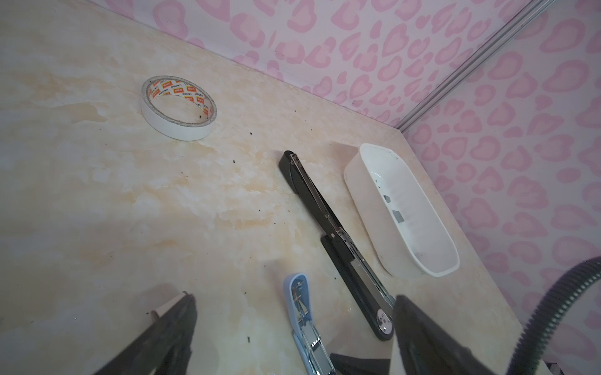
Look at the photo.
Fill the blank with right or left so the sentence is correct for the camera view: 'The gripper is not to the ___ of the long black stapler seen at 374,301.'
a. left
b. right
b
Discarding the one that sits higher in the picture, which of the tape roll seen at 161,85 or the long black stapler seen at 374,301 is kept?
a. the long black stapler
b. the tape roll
a
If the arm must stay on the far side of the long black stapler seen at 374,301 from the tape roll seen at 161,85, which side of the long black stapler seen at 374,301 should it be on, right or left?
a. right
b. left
a
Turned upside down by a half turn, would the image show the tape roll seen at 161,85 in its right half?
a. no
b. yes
b
